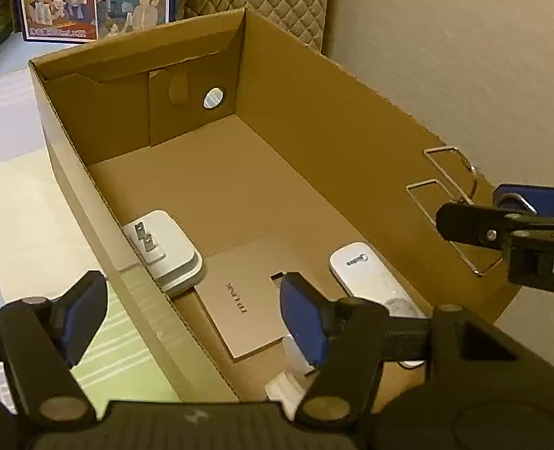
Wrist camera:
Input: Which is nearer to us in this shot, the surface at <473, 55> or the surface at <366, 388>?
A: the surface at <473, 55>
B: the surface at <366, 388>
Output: B
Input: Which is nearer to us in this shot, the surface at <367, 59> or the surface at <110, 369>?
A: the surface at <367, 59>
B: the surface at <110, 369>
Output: B
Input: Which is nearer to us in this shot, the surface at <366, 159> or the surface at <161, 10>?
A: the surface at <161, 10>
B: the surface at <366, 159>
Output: B
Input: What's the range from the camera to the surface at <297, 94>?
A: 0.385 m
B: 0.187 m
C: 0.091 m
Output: A
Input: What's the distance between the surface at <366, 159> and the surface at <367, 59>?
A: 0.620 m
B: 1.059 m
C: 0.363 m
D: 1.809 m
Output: A
